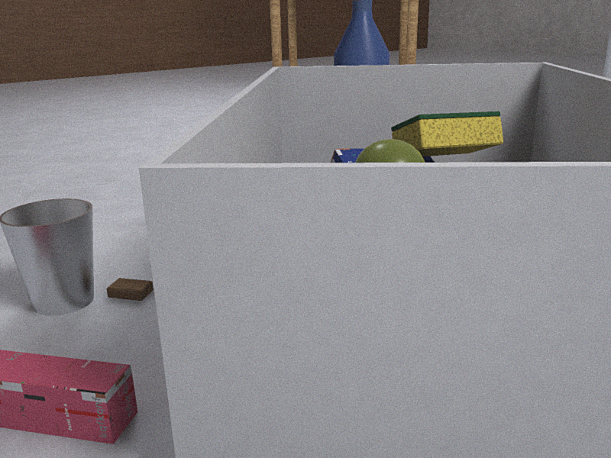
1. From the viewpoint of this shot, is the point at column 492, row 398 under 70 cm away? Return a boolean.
true
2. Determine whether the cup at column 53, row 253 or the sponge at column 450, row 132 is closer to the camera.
the cup
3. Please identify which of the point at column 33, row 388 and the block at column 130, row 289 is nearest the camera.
the point at column 33, row 388
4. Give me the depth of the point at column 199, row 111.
188 cm
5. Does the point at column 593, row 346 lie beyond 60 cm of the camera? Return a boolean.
false
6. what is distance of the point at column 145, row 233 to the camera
84 cm
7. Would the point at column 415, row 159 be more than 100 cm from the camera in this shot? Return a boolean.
false
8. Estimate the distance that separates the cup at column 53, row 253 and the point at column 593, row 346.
49 cm
